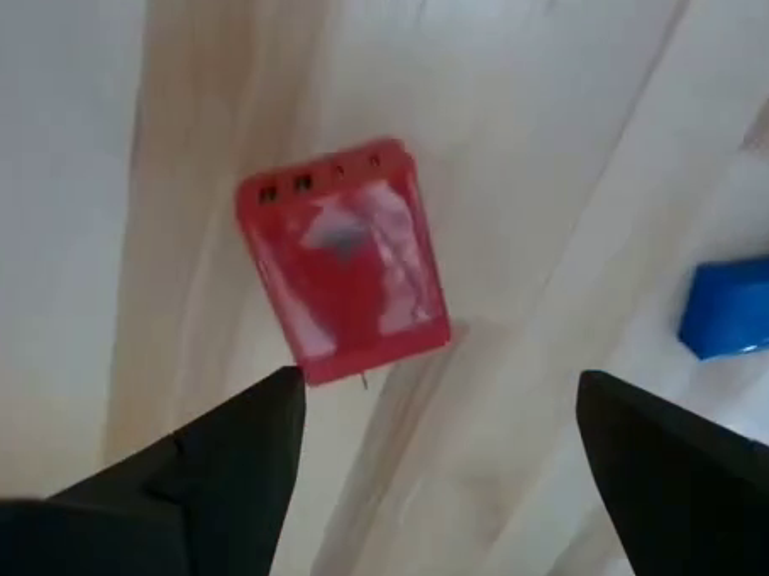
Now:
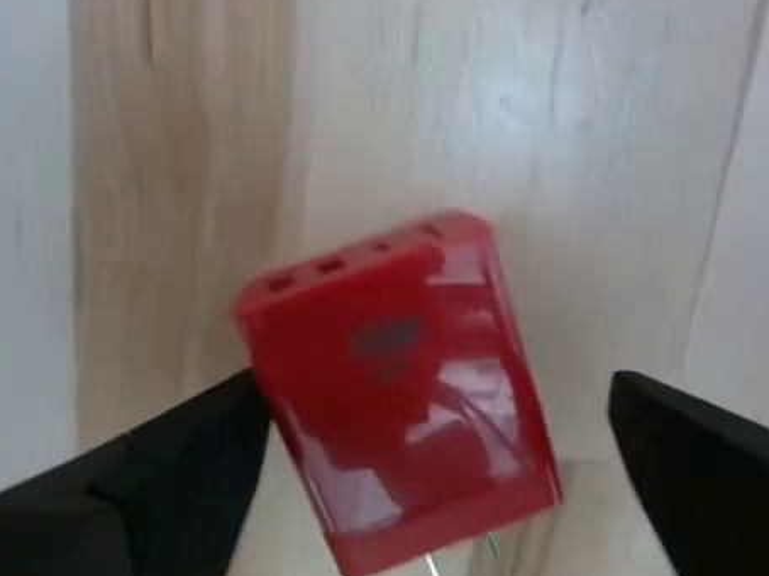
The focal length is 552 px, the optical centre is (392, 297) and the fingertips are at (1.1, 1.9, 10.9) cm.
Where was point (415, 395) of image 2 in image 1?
[358, 280]
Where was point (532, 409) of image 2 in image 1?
[435, 288]
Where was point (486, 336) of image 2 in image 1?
[407, 243]
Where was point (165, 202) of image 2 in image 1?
[212, 97]
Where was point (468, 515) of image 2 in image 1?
[388, 350]
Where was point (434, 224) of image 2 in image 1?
[380, 155]
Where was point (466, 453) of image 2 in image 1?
[388, 314]
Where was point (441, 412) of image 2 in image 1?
[374, 290]
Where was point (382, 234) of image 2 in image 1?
[347, 153]
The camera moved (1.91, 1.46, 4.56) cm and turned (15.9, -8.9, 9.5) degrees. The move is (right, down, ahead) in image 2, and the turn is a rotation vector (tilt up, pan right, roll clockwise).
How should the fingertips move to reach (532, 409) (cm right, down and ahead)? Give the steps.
In image 1: (435, 288)
Lens distortion: small
Without the rotation = (435, 288) rotated by (-15.9, 8.9, -9.5) degrees = (537, 431)
Parallax in y = 431 − 409 = 22 px
Pixels from centre = 431 − 297 = 134 px
Depth = (focal length × move down − pixels from centre × move ahead) / parallax = (552 × 1.46 − 134 × 4.56) / 22 = (805.92 − 611.04) / 22 = 194.88 / 22 = 8.9 cm
Right of the camera = (x − centre x) × depth / focal length = (532 − 392) × 8.9 / 552 = 2.3 cm
Down from the camera = (y − centre y) × depth / focal length = (409 − 297) × 8.9 / 552 = 1.8 cm
From the fingertips = (right, down, depth) − fingertips = (2.3, 1.8, 8.9) − (1.1, 1.9, 10.9) = (1.2, -0.1, -2.0) cm
Would closing now pinch that exact spot? yes
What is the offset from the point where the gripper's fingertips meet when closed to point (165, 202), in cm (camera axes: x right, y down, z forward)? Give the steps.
In image 1: (212, 97)
Lens distortion: small
Without the rotation = (212, 97) rotated by (-15.9, 8.9, -9.5) degrees = (294, 284)
Parallax in x = 294 − 165 = 129 px
Pixels from centre = 294 − 392 = -98 px
Depth = (focal length × move right − pixels from centre × move ahead) / parallax = (552 × 1.91 − (-98) × 4.56) / 129 = (1054.32 − (-446.88)) / 129 = 1501.2 / 129 = 11.6 cm
Right of the camera = (x − centre x) × depth / focal length = (165 − 392) × 11.6 / 552 = -4.8 cm
Down from the camera = (y − centre y) × depth / focal length = (202 − 297) × 11.6 / 552 = -2.0 cm
From the fingertips = (right, down, depth) − fingertips = (-4.8, -2.0, 11.6) − (1.1, 1.9, 10.9) = (-5.9, -3.9, 0.7) cm
Would closing now pinch that exact spot? no
